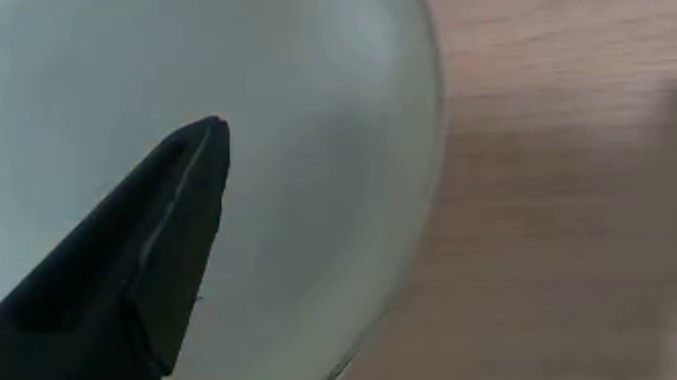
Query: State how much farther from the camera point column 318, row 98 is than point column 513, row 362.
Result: The front-to-back separation from point column 513, row 362 back to point column 318, row 98 is 1.0 inches.
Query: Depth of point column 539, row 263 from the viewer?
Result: The camera depth at point column 539, row 263 is 4.9 inches.
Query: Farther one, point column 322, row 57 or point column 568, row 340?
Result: Of the pair point column 322, row 57 and point column 568, row 340, the one farther out is point column 322, row 57.
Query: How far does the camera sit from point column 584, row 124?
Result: From the viewpoint of this photo, point column 584, row 124 is 5.1 inches away.
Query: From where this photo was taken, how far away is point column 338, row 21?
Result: The image puts point column 338, row 21 at a depth of 5.7 inches.
